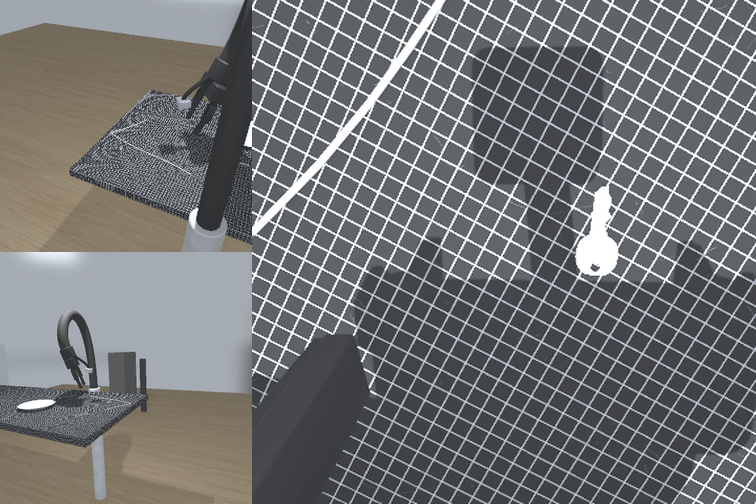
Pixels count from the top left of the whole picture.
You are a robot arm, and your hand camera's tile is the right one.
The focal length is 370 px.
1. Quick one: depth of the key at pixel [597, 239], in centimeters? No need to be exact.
16
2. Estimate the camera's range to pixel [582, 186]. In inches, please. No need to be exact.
6
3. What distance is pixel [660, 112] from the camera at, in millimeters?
152
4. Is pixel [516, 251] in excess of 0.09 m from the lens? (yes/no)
yes
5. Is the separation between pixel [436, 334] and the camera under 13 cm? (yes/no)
no
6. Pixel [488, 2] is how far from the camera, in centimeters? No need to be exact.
15
